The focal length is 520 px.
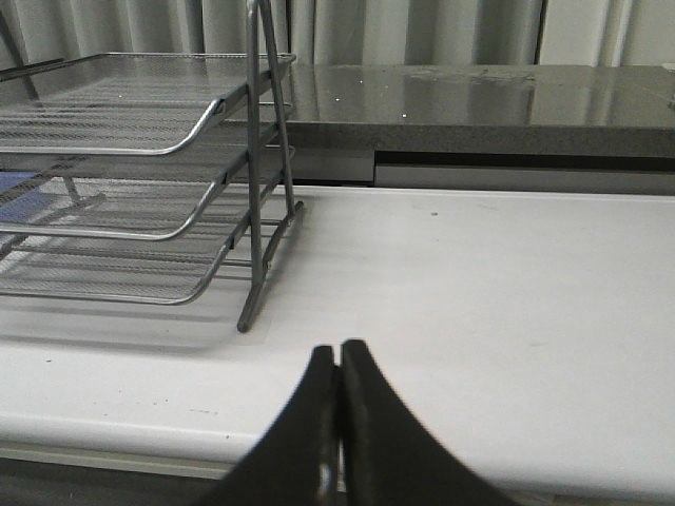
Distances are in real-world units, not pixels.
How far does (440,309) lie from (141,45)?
1.161 metres

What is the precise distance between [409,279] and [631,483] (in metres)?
0.253

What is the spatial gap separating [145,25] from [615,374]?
1296 mm

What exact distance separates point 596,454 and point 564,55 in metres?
1.058

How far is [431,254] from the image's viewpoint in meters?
0.565

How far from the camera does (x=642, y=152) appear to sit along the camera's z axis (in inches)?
26.74

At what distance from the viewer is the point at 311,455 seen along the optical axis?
0.072 m

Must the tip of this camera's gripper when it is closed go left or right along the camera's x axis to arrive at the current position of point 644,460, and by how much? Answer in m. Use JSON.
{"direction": "right", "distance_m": 0.189}

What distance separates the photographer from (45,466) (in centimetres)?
36.3

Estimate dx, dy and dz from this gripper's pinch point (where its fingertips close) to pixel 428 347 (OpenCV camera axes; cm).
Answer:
(7.4, 5.5, 30.6)

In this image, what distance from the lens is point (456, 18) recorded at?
1193 mm

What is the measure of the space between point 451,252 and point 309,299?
0.587ft

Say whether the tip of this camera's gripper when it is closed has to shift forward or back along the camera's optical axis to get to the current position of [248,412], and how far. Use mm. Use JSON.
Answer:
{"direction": "forward", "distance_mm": 245}

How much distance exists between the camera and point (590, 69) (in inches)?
44.20

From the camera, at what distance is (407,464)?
6.8 centimetres

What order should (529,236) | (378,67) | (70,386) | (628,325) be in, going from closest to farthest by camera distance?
1. (70,386)
2. (628,325)
3. (529,236)
4. (378,67)

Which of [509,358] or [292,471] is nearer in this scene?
[292,471]

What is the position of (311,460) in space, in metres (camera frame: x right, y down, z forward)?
(-0.003, 0.030, 0.070)

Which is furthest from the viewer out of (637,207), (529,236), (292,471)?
(637,207)

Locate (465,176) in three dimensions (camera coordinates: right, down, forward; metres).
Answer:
(0.183, -0.090, 0.726)

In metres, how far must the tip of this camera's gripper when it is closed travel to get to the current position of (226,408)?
0.275

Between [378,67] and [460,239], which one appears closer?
[460,239]

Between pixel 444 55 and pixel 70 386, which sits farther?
pixel 444 55

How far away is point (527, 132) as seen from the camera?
2.238 feet

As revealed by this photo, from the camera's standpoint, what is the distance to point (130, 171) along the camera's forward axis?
409 mm

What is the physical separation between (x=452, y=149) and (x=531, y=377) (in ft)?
1.282

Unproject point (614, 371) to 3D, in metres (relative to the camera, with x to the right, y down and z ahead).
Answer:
(0.211, 0.099, 0.395)
